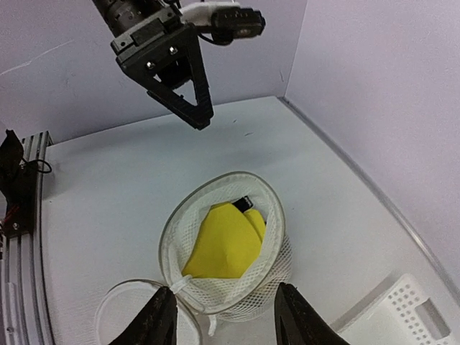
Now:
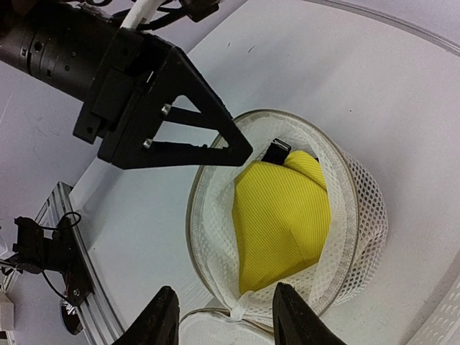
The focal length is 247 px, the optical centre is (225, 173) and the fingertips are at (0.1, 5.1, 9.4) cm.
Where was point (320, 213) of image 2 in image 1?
[251, 252]
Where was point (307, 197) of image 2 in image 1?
[248, 239]
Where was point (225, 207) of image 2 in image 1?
[199, 218]
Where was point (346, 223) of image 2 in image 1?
[268, 260]
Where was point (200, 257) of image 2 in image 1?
[166, 241]
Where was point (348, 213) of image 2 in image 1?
[271, 255]
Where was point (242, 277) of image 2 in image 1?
[186, 267]
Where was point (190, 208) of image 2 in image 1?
[179, 206]
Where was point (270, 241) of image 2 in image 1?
[212, 254]
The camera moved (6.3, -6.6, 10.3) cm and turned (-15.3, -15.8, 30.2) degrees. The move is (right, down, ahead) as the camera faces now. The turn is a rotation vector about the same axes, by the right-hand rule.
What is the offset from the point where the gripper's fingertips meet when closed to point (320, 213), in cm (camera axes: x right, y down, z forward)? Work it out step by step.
Match in image 1: (251, 252)
Lens distortion: small
With the camera's turn undone = (251, 252) rotated by (15.3, 15.8, -30.2) degrees = (340, 147)
Parallax in y = 147 - 213 = -66 px
Pixels from centre = 147 - 173 = -26 px
Depth = (focal length * move down - pixels from centre * move ahead) / parallax = (247 * (-6.6) - (-26) * 10.3) / (-66) = (-1630.2 - (-267.8)) / (-66) = -1362.4 / (-66) = 20.6 cm
Right of the camera: about 8.5 cm
Down from the camera: about 3.6 cm
From the fingertips = (right, down, depth) - fingertips = (8.5, 3.6, 20.6) - (0.1, 5.1, 9.4) = (8.4, -1.5, 11.2) cm
Between the fingers? no
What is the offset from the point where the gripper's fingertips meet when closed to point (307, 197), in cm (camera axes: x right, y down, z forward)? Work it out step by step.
Match in image 1: (248, 239)
Lens distortion: small
With the camera's turn undone = (248, 239) rotated by (15.3, 15.8, -30.2) degrees = (331, 137)
Parallax in y = 137 - 197 = -60 px
Pixels from centre = 137 - 173 = -36 px
Depth = (focal length * move down - pixels from centre * move ahead) / parallax = (247 * (-6.6) - (-36) * 10.3) / (-60) = (-1630.2 - (-370.8)) / (-60) = -1259.4 / (-60) = 21.0 cm
Right of the camera: about 7.3 cm
Down from the camera: about 2.1 cm
From the fingertips = (right, down, depth) - fingertips = (7.3, 2.1, 21.0) - (0.1, 5.1, 9.4) = (7.2, -3.0, 11.6) cm
Between the fingers? no
